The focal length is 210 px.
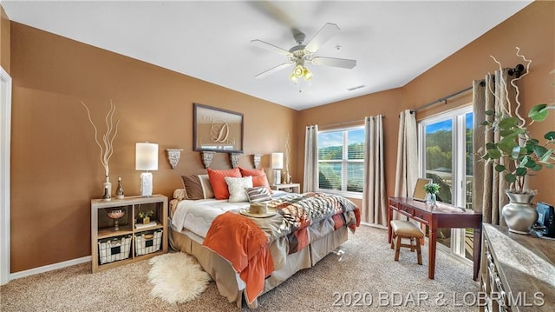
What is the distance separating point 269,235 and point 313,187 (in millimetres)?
3399

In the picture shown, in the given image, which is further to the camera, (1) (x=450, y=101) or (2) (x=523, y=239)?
(1) (x=450, y=101)

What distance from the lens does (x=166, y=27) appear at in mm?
2209

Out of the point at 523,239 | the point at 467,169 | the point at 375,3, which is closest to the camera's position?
the point at 523,239

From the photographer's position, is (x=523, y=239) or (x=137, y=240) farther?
(x=137, y=240)

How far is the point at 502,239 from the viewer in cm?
130

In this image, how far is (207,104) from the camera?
145 inches

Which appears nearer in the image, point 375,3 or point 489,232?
point 489,232

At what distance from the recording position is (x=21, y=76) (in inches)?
86.0

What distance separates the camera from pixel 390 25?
2125mm

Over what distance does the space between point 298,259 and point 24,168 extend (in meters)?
3.10

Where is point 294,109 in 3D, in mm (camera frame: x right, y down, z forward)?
(450, -1247, 5477)

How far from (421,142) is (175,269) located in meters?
4.11

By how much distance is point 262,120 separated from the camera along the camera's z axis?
466 cm

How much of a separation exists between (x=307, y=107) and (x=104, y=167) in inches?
168

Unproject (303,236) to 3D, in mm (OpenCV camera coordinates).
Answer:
(276, 869, 2217)

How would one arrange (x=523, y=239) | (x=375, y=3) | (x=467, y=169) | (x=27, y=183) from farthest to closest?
(x=467, y=169) > (x=27, y=183) > (x=375, y=3) > (x=523, y=239)

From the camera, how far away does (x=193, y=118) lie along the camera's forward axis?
3480 millimetres

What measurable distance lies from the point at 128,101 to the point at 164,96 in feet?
1.56

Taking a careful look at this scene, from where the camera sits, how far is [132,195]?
9.32 ft

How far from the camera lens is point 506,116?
1671 millimetres

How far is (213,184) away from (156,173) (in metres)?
0.88

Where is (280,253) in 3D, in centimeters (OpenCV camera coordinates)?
(3, 90, 190)
